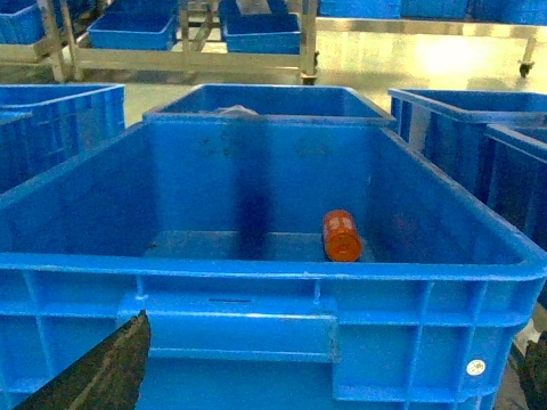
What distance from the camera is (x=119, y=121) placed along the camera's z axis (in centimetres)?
101.2

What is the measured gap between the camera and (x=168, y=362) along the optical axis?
23.3 cm

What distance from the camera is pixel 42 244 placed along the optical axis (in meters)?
0.329

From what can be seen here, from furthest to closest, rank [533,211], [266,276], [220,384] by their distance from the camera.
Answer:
[533,211]
[220,384]
[266,276]

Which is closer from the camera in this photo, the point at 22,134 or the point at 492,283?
the point at 492,283

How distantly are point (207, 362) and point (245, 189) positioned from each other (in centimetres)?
40.5

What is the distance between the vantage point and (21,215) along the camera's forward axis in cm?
30.1

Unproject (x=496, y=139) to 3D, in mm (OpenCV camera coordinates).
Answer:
(292, -86, 598)

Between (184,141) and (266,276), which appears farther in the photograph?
(184,141)

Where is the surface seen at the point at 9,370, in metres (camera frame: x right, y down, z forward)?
(-0.139, 0.087, 0.237)

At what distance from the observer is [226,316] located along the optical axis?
0.685ft

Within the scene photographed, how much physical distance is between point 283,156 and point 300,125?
46 millimetres

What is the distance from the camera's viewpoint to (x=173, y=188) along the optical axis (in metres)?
0.629

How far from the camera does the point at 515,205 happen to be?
55.4 cm

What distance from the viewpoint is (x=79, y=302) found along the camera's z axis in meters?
0.222

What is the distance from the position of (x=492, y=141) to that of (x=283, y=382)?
0.523m

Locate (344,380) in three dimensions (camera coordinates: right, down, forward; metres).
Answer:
(0.038, 0.094, 0.238)

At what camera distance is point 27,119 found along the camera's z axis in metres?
0.635

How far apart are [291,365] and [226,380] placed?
3.6cm

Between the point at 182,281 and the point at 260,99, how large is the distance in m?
0.855

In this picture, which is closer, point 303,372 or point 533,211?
point 303,372

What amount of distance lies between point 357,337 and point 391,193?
0.999 ft

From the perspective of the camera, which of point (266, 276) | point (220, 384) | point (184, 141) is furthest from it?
point (184, 141)
